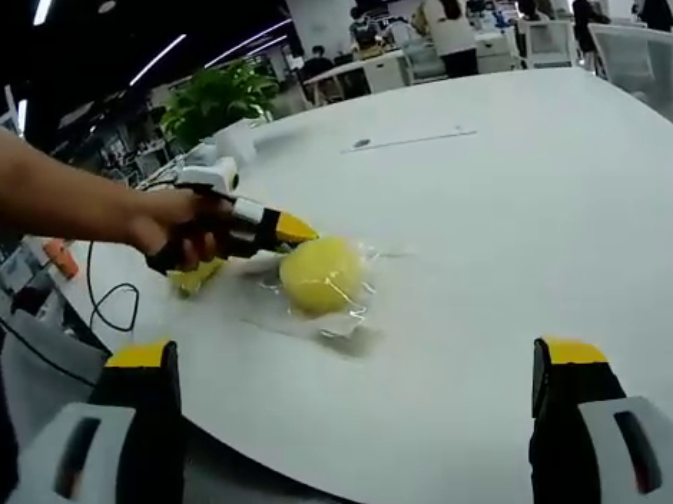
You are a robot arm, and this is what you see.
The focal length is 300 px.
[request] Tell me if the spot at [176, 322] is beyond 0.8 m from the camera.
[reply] Nope
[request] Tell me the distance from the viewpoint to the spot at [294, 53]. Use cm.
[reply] 489.3 cm
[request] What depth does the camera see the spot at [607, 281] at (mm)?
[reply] 183 mm
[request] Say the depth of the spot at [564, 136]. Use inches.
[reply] 14.6 in
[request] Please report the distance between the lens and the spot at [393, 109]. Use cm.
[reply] 78.9 cm
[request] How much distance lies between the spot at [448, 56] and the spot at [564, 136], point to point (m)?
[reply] 2.358 m
